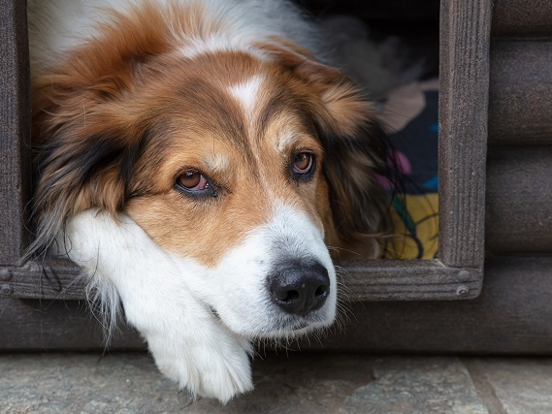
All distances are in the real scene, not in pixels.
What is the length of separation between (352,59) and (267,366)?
6.71ft

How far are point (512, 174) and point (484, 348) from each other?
0.56 metres

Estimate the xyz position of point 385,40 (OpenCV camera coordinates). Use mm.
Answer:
(582, -886, 4118)

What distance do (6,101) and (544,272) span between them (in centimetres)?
170

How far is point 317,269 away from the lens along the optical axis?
1949mm

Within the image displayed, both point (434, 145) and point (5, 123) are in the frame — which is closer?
point (5, 123)

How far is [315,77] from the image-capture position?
8.59 feet

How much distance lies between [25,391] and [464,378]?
4.37 ft

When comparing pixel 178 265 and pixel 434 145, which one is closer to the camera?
pixel 178 265

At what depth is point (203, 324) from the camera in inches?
79.6

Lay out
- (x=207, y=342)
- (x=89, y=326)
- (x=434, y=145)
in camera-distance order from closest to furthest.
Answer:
1. (x=207, y=342)
2. (x=89, y=326)
3. (x=434, y=145)

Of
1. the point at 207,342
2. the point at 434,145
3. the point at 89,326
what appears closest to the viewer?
the point at 207,342

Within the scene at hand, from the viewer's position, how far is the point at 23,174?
86.1 inches

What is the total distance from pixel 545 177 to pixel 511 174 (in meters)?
0.11

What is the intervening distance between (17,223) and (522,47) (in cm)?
156

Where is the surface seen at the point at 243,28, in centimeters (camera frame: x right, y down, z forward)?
(-11, -61, 265)

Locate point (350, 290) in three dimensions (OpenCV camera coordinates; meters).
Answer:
(0.22, 0.24, 2.25)

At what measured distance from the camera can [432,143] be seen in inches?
144

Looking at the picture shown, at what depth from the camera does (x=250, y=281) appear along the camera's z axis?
1.95m

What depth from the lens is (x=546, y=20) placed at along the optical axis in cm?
228

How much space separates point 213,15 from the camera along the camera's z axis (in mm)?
2584

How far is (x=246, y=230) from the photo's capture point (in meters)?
2.02

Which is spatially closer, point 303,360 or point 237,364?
point 237,364
